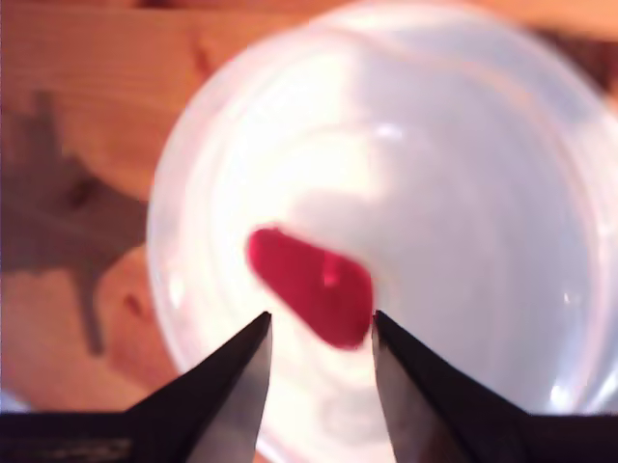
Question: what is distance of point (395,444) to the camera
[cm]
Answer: 10.9 cm

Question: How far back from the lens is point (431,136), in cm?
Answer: 17.1 cm

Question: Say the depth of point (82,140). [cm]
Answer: 29.2 cm

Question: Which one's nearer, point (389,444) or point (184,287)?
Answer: point (389,444)

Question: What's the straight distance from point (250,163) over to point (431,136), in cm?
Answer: 8.5 cm

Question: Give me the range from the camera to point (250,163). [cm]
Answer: 20.9 cm

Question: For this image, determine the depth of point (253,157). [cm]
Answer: 20.7 cm

